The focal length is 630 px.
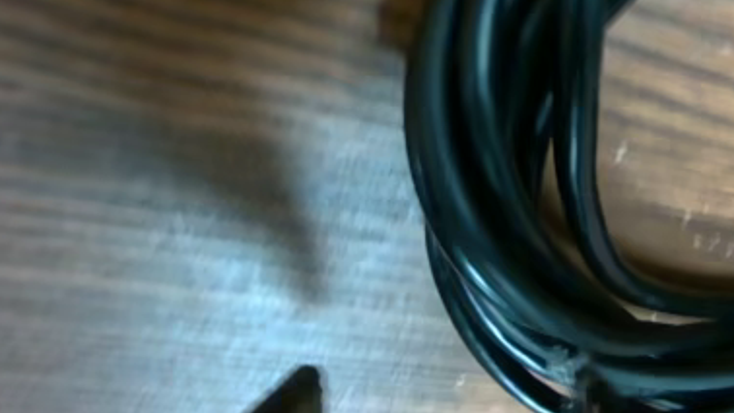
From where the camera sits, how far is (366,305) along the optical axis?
0.11 metres

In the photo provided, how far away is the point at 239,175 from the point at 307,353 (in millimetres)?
39

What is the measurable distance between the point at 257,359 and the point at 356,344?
0.68 inches

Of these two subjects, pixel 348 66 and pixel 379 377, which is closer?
pixel 348 66

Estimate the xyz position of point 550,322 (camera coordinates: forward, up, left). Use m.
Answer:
(0.099, -0.019, -0.029)

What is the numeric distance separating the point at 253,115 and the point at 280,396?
37 millimetres

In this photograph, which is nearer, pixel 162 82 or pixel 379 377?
pixel 162 82

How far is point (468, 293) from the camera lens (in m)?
0.10

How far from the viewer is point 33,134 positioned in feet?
0.29

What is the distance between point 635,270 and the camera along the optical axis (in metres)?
0.11

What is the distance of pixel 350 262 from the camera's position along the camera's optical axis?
104mm

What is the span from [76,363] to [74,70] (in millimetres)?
54

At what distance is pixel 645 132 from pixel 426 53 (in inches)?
1.49

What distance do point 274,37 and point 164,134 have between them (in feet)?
0.07

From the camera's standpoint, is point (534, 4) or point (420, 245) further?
point (420, 245)

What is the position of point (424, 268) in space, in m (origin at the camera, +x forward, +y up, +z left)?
(0.106, -0.010, -0.010)

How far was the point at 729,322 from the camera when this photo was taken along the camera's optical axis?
0.11 meters

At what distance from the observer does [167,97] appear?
0.09 m

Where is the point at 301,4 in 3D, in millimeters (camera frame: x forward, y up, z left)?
(78, 25, 8)

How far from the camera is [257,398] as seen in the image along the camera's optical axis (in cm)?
12.2

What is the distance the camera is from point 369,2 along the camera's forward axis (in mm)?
79
